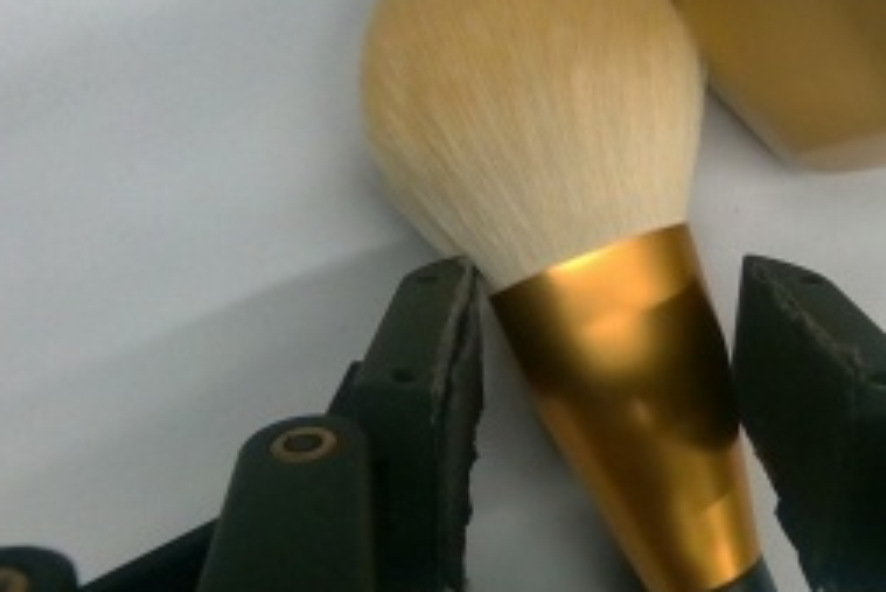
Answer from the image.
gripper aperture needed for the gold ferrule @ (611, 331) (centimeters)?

It measures about 2.2 centimeters.

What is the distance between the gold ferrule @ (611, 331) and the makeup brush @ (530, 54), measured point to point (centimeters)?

About 3.2 centimeters, straight-line.

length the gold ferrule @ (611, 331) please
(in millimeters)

It's about 41 millimeters long.

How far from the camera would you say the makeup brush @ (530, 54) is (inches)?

Approximately 3.2 inches.

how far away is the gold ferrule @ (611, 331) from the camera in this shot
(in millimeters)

It's roughly 86 millimeters from the lens.

